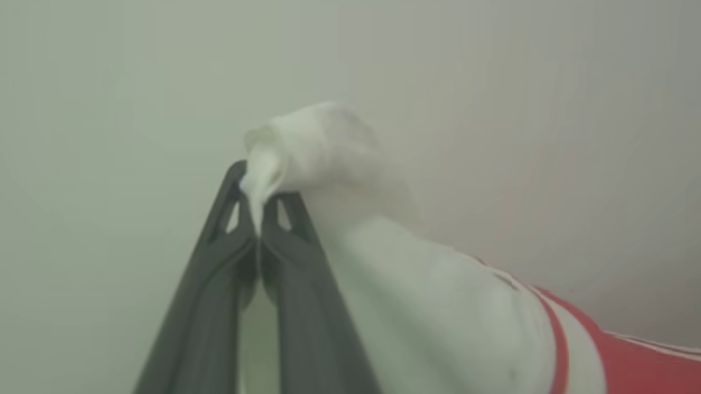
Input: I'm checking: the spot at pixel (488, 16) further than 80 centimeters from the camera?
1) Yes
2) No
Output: 2
